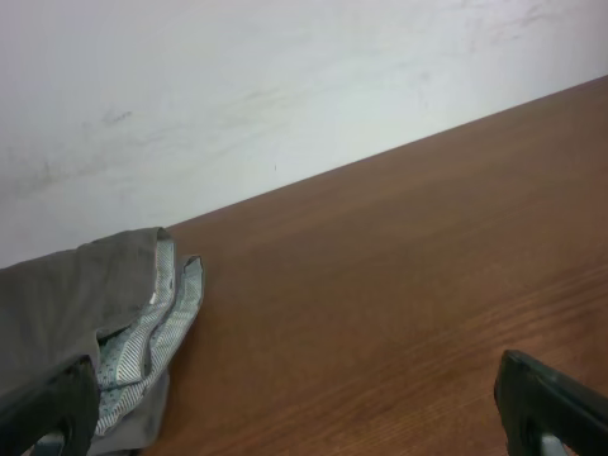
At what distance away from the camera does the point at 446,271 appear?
0.384 metres

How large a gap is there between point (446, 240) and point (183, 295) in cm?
27.7

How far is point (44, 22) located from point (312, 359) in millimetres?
485

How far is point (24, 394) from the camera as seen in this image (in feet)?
0.236

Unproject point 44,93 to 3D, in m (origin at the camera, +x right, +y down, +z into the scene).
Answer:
(-0.320, -0.167, 0.502)

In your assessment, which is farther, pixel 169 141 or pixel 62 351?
pixel 169 141

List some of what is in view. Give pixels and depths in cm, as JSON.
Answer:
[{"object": "wall", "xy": [272, 76], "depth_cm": 57.4}]

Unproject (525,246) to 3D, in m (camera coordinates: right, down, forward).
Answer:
(0.208, 0.017, 0.388)

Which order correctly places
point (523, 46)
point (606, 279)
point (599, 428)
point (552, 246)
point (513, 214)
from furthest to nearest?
point (523, 46) → point (513, 214) → point (552, 246) → point (606, 279) → point (599, 428)

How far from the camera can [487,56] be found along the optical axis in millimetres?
659

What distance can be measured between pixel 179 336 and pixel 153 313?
0.101ft

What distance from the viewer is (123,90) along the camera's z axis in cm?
52.6

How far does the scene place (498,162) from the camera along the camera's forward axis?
0.550 meters

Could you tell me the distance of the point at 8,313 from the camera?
0.392m

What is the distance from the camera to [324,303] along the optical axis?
1.269 ft

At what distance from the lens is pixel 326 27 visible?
569mm

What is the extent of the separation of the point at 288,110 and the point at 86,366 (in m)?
0.548

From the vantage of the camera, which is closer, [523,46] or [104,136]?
[104,136]
